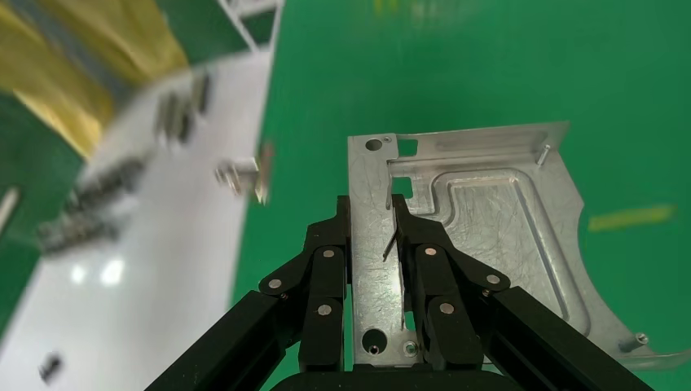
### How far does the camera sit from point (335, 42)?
approx. 428 mm

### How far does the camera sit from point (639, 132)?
approx. 279 mm

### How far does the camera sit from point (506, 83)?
approx. 336 mm

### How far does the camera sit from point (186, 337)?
approx. 308 mm

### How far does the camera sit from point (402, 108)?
approx. 354 mm

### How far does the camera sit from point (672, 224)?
approx. 243 mm

